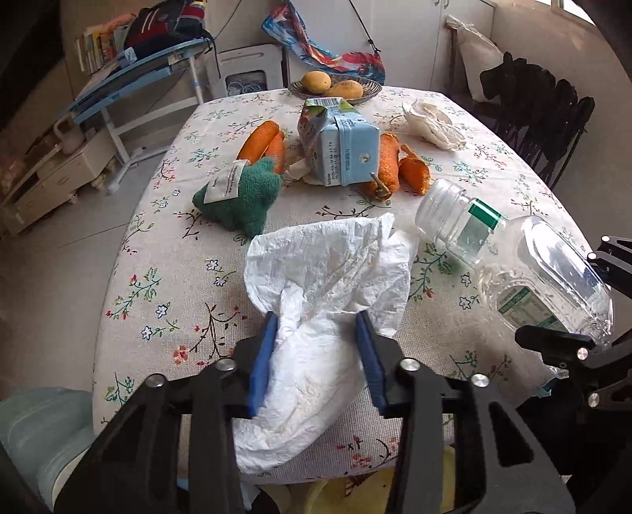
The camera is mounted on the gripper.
I want to know how far the spot at pixel (333, 165) is from the camera. (Unit: metres) Leave out the unit. 0.163
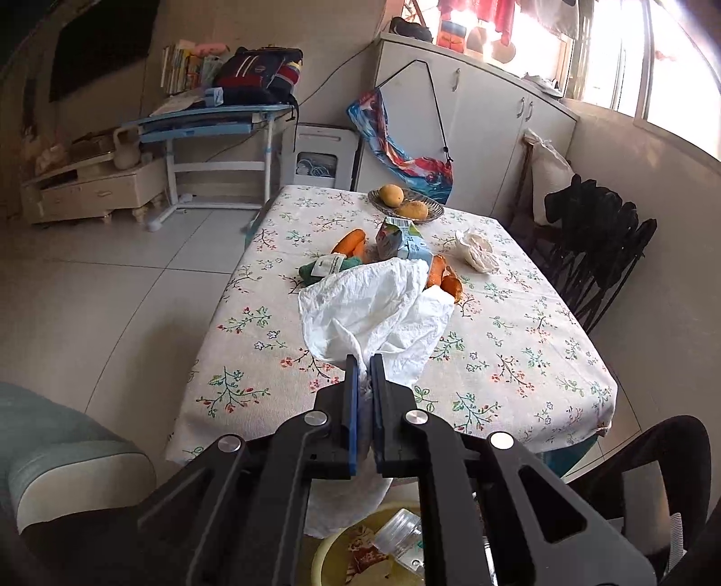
I want to know how far the spot at pixel (399, 176) is from the camera. (Unit: metres) Leave out the unit. 1.222
